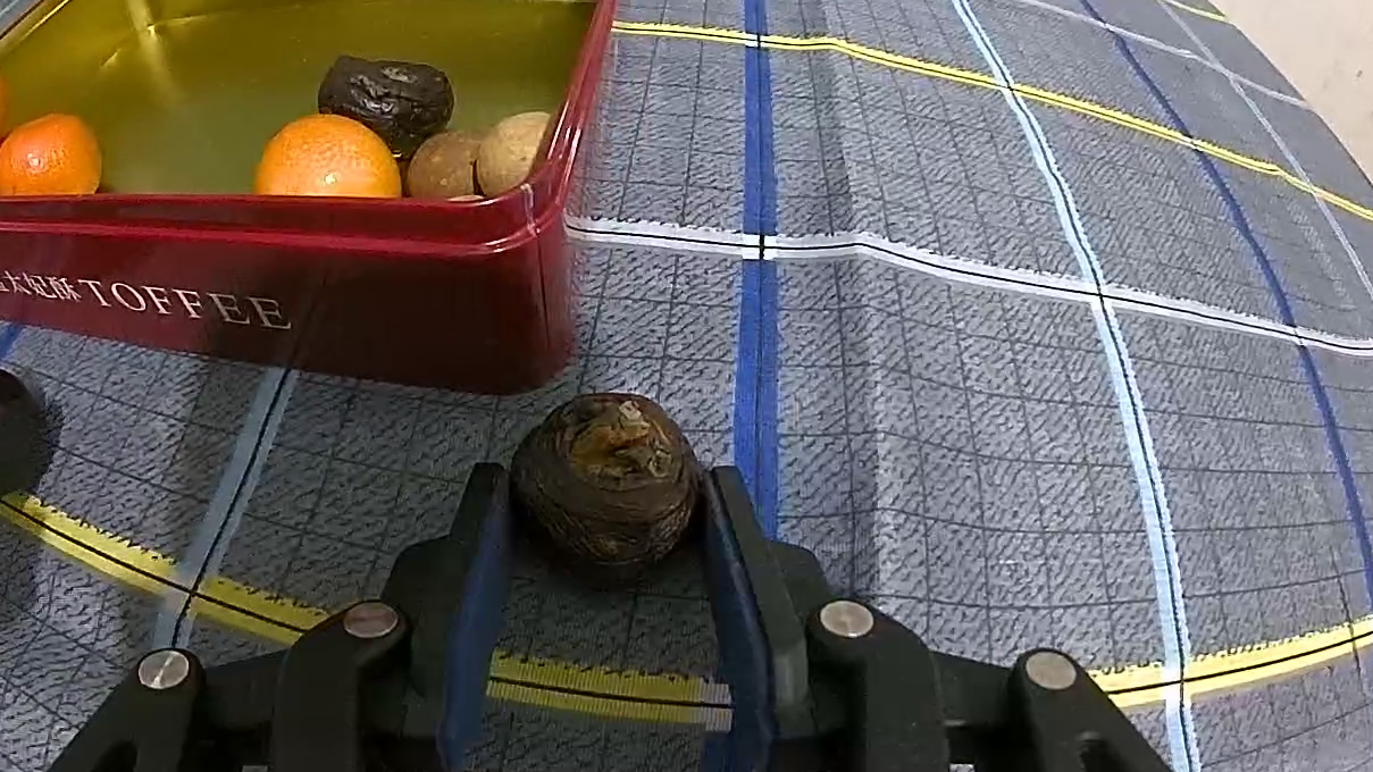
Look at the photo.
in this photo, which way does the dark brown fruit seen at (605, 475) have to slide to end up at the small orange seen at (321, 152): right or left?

left

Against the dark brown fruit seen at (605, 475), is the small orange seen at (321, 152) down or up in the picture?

up

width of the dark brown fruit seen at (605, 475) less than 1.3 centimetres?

No

